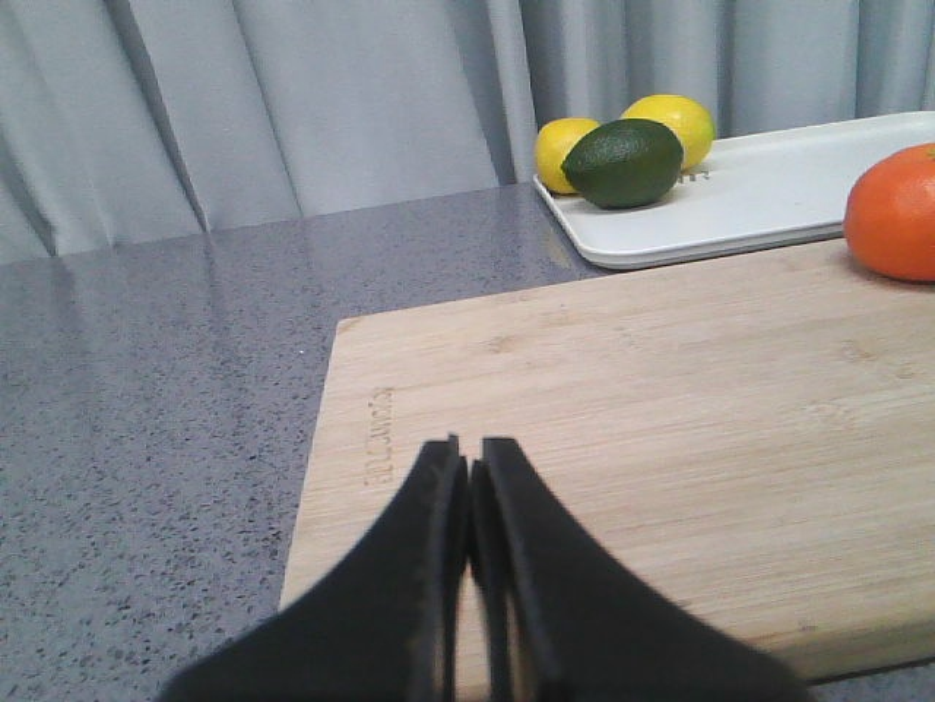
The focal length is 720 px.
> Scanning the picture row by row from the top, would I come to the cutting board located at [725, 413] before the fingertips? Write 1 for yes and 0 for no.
1
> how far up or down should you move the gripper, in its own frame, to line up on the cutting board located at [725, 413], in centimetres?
4.5 down
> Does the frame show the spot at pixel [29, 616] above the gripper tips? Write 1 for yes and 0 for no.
0
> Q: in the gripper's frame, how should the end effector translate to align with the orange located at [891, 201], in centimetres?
18.5 right, 1.1 up
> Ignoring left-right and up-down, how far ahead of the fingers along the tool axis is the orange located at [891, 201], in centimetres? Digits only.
21.0
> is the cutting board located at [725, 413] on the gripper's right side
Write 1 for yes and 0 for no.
1
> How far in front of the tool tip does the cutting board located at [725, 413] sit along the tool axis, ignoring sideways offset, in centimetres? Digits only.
12.3
